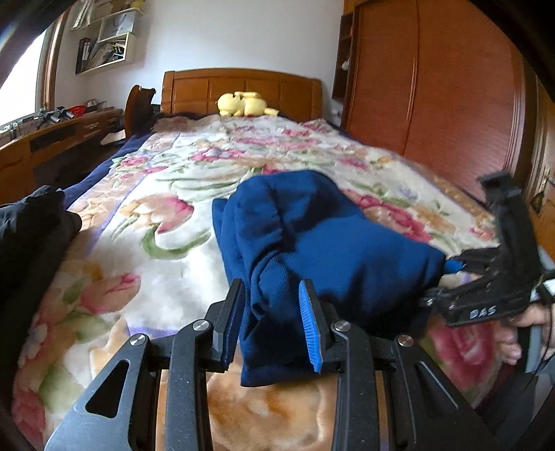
How far from the camera would you say point column 259, row 93 is, in mm?
1486 mm.
How far would I have to move to get from point column 342, row 184 to point column 385, row 179 in a straight line, in mm?
230 mm.
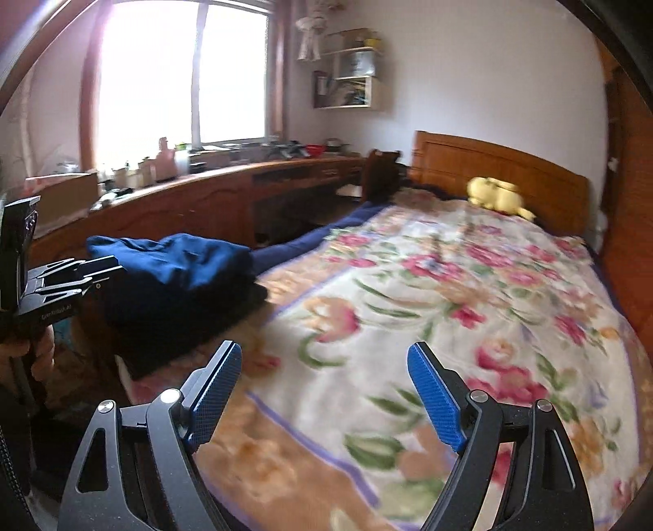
How far from the camera would you say point column 268, row 417 is, in mm?
276 mm.
How far would I have to move to get from point column 395, row 77 to point column 268, row 417 in a straight line, in mm?
2131 mm.
